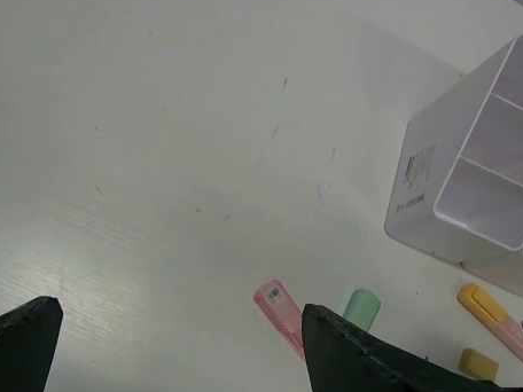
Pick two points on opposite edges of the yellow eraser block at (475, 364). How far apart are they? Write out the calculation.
Physical size ≈ 3.7 cm
Opposite edges: (461, 357), (496, 374)
Size in pixels = √((496 - 461)² + (374 - 357)²) = 39 px
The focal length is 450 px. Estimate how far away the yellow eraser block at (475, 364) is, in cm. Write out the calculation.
Distance = focal length × physical size / size in pixels = 450 × 3.7 / 39 = 42.7 cm
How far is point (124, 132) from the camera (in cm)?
40.4
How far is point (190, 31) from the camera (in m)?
0.439
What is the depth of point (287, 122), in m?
0.445
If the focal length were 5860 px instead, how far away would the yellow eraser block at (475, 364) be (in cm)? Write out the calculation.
Distance = focal length × physical size / size in pixels = 5860 × 3.7 / 39 = 555.9 cm
